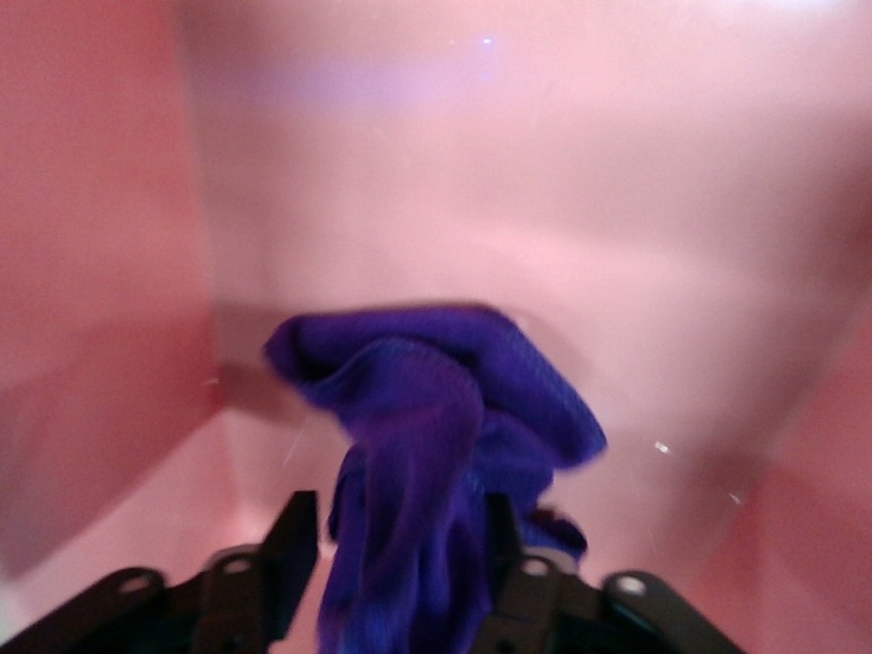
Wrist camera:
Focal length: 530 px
Alignment to the cloth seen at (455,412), two components please: lateral and vertical.
A. 16 mm to the right / 34 mm up
B. 16 mm to the right / 34 mm down
-> A.
